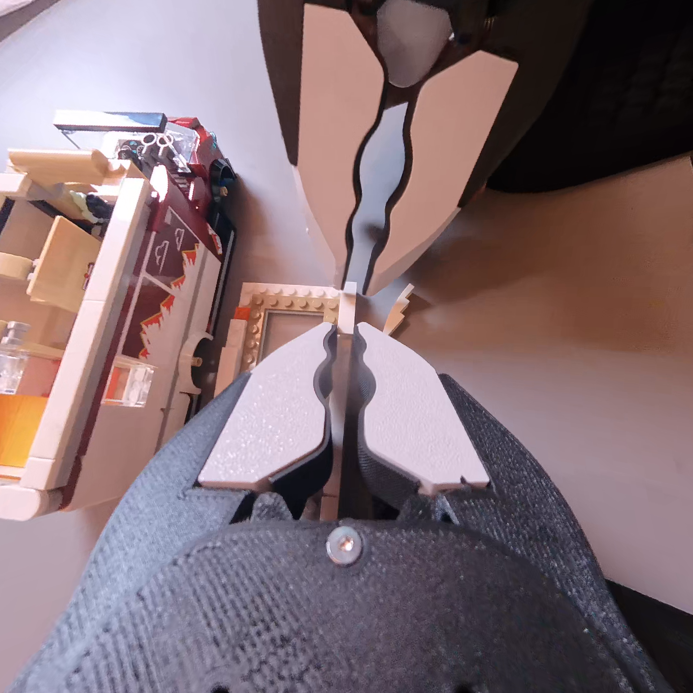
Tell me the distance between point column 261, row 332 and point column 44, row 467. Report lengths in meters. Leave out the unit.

0.093

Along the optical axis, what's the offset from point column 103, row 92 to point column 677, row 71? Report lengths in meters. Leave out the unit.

-0.050

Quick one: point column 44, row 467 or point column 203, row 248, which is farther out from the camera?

point column 203, row 248

